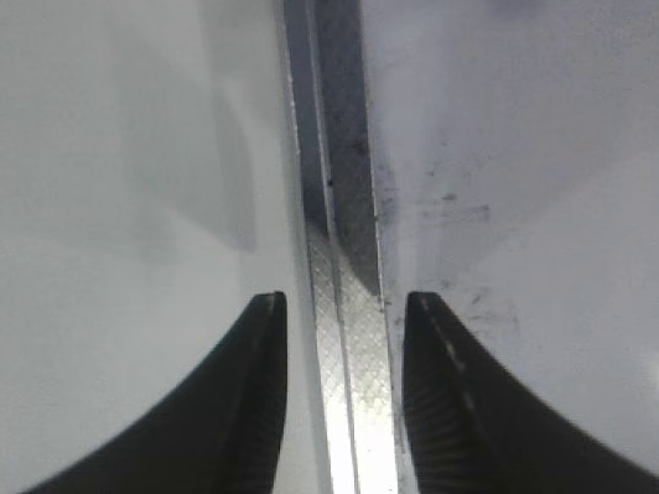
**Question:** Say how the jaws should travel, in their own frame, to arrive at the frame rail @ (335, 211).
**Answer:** left: 0.3 cm, up: 2.2 cm, forward: 2.1 cm

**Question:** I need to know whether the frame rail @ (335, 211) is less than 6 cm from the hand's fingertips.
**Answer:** yep

